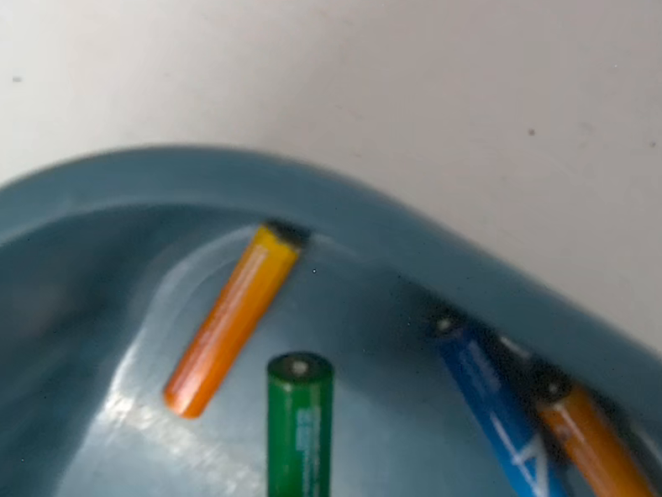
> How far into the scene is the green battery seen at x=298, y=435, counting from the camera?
3.3in
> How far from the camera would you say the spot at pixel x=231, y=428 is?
5.0in
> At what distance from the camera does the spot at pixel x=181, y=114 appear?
4.5in
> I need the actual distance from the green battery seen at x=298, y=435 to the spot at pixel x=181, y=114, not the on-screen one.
2.5in
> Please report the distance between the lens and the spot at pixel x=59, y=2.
4.3in
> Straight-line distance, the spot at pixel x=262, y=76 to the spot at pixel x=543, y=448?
3.5in
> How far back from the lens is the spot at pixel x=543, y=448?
4.7in
